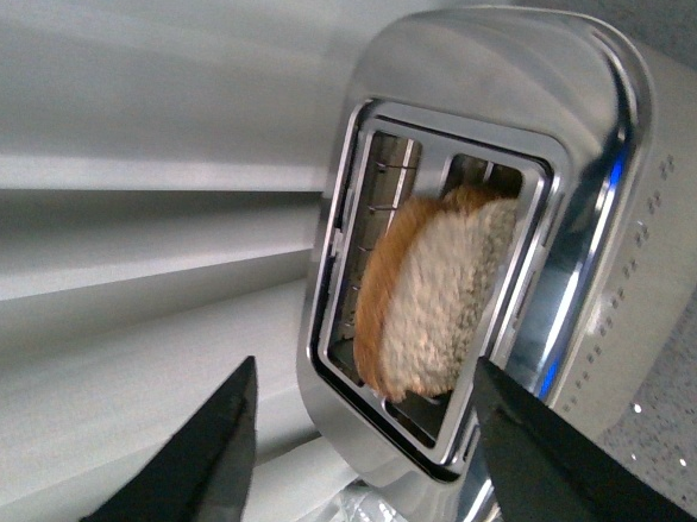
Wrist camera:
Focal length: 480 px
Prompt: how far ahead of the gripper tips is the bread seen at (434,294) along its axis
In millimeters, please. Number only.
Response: 93

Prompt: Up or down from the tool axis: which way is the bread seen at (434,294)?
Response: down

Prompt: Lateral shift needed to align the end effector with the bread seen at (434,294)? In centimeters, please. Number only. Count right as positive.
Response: +4.2

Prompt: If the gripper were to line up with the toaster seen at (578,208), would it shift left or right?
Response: right

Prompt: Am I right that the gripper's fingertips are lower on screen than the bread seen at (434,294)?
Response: yes

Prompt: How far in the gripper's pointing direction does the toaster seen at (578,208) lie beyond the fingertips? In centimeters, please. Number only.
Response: 8.0

